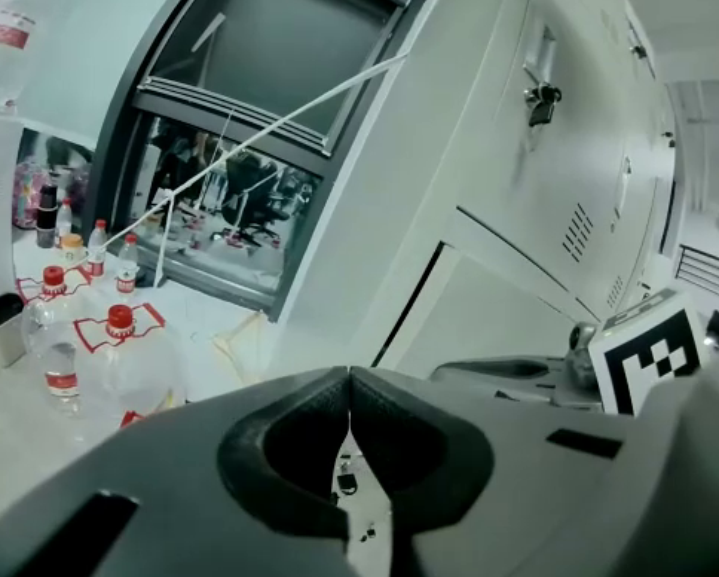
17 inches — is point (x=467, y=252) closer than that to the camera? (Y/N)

Y

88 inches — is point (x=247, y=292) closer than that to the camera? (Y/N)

Y

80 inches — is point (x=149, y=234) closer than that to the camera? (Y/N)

Y

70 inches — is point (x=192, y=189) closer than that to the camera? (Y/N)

Y

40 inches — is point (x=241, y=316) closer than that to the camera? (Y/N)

Y

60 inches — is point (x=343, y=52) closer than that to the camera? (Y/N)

Y

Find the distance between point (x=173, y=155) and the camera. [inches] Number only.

27.0

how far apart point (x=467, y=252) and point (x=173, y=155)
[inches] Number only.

45.9

